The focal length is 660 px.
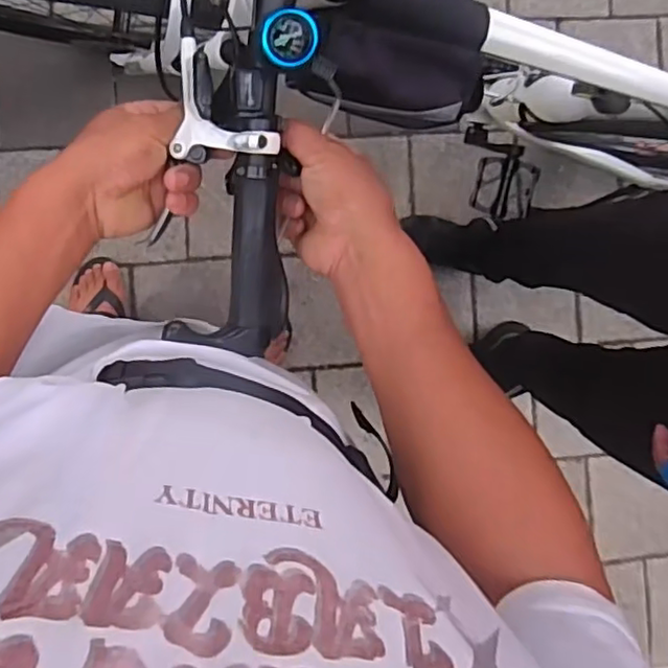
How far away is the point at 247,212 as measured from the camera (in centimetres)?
47.0

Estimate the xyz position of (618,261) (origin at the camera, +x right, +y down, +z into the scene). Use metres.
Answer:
(0.379, -0.108, 0.950)

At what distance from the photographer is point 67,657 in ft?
0.655

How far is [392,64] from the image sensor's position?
61.6cm

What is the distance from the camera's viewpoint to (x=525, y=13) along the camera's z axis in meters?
1.400

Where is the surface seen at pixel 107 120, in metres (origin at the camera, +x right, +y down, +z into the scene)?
(-0.166, -0.156, 0.446)

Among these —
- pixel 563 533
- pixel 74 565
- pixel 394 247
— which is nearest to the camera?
pixel 74 565

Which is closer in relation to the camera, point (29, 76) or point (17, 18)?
point (17, 18)

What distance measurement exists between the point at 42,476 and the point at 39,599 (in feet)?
0.218

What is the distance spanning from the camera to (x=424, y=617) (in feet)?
0.890

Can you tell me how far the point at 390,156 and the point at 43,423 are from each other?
4.003ft

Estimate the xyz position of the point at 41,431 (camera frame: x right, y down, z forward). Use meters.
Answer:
(-0.135, 0.043, 0.295)

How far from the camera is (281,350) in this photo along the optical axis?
139.9 centimetres

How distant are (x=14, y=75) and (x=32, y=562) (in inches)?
50.67

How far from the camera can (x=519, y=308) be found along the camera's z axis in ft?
4.988

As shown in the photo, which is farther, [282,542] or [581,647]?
[581,647]

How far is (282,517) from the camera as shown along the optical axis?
289 millimetres

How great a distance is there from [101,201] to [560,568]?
36.7 cm

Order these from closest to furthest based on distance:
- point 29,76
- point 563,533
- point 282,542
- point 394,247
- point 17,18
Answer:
point 282,542 < point 563,533 < point 394,247 < point 17,18 < point 29,76

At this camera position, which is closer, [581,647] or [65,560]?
[65,560]

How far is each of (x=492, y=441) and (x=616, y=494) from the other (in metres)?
1.335

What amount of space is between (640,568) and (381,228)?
1.484 meters

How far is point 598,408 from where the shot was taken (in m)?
1.133
